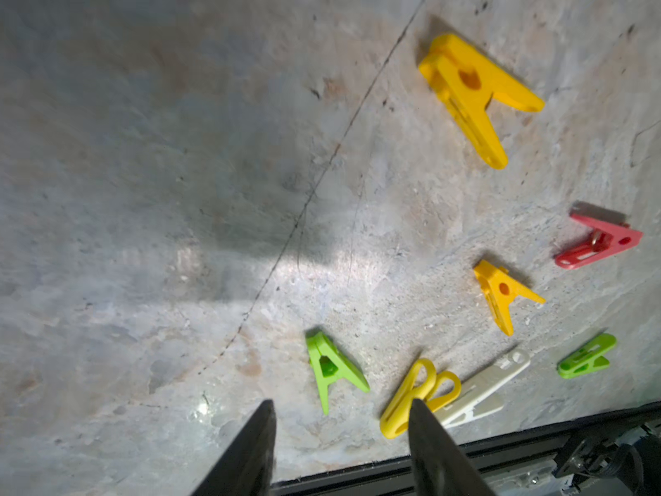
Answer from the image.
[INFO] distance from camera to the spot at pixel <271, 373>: 0.147 m
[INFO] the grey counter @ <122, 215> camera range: 0.101 m
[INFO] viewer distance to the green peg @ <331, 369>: 0.148 m
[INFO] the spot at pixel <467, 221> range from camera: 0.140 m
